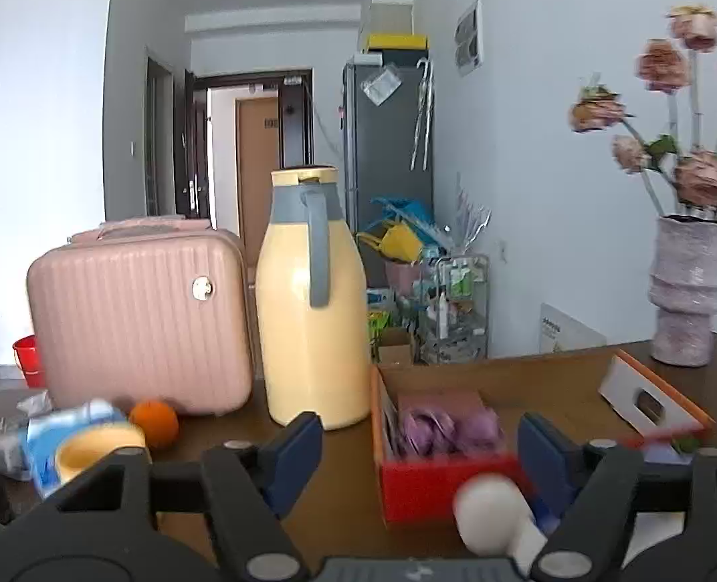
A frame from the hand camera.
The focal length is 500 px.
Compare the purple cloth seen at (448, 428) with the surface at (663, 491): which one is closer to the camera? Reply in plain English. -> The surface at (663, 491) is in front.
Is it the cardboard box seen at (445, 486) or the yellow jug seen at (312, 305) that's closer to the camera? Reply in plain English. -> Closer: the cardboard box
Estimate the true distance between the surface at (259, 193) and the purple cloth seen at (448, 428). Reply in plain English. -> I'd say 4863 millimetres.
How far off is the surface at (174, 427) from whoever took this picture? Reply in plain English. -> Roughly 567 millimetres from the viewpoint.
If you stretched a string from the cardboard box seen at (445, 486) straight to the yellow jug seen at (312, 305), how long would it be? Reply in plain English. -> Around 252 millimetres, point to point.
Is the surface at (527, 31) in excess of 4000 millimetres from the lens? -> no
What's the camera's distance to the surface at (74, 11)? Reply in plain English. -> Roughly 2274 millimetres from the viewpoint.
